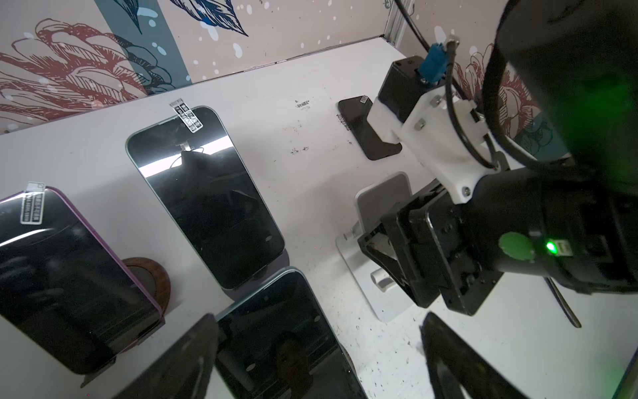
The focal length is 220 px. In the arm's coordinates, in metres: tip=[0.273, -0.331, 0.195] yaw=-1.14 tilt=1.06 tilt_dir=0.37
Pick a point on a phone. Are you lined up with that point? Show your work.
Phone: pixel (283, 337)
Spot straight below the gripper: (306, 334)
Error right in the image ≈ -0.016 m
Error up in the image ≈ -0.003 m
Image right, in the arm's axes = (cos(yaw), sin(yaw)) = (cos(-1.14), sin(-1.14)) = (0.418, -0.909)
Image up, in the arm's axes = (-sin(yaw), cos(yaw)) = (0.909, 0.418)
Move = error right × image right + error up × image up = -0.016 × (0.418, -0.909) + (-0.003) × (0.909, 0.418) = (-0.009, 0.013) m
New position = tip + move = (0.273, -0.331) + (-0.009, 0.013) = (0.264, -0.318) m
Distance to move = √((-0.009)² + 0.013²) = 0.016 m
Lined up (within 0.02 m)? 0.016 < 0.02, so yes
